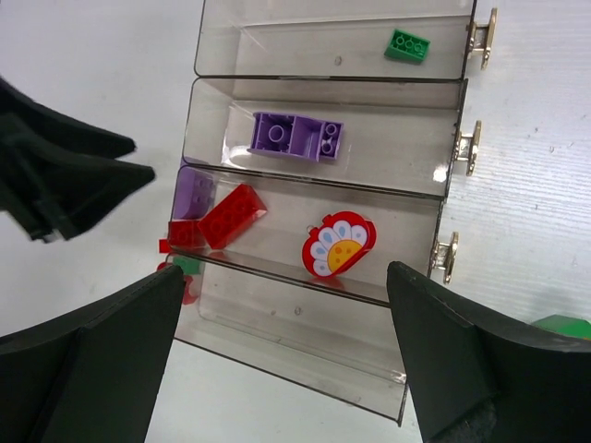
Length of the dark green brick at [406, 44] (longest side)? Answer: 1.3 inches
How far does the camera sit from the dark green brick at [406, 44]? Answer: 12.0 inches
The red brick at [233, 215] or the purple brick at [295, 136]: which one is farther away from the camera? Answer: the red brick
